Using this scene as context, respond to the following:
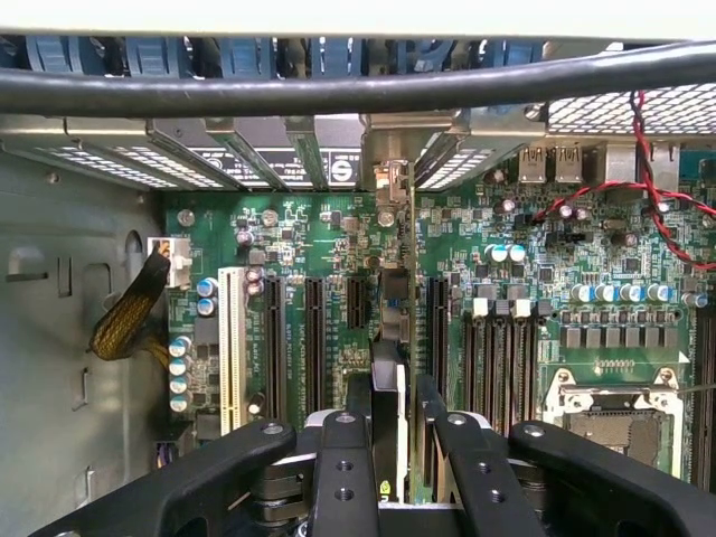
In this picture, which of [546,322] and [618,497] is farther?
[546,322]

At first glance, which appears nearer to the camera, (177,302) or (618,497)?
(618,497)

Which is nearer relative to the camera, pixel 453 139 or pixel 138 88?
pixel 138 88

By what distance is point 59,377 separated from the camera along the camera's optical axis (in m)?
0.152

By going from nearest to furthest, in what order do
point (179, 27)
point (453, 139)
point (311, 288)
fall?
point (179, 27), point (453, 139), point (311, 288)

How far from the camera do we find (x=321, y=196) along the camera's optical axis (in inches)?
8.83

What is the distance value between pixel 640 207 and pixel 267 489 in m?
0.228

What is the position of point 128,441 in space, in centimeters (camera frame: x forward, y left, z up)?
(19.9, 10.5, -7.7)

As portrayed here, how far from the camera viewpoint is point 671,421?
233 millimetres

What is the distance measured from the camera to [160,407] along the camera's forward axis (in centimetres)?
23.1

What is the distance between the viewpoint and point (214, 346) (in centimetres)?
22.5

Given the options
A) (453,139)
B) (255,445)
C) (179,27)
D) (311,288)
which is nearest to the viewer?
(179,27)

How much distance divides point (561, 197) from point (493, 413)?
11.7 cm

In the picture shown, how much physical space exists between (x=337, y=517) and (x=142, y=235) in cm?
18.6

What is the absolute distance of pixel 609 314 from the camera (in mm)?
229

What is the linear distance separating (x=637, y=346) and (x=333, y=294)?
0.158 metres

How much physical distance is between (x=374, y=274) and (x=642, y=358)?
14.9 cm

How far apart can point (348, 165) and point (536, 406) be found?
159mm

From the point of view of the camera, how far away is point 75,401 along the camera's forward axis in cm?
16.2

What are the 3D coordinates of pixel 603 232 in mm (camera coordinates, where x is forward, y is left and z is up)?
(228, -128, 22)

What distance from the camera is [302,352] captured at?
0.740 feet

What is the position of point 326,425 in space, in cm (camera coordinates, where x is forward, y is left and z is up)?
(11.0, 0.8, -3.8)

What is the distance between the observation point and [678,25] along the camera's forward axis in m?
0.072
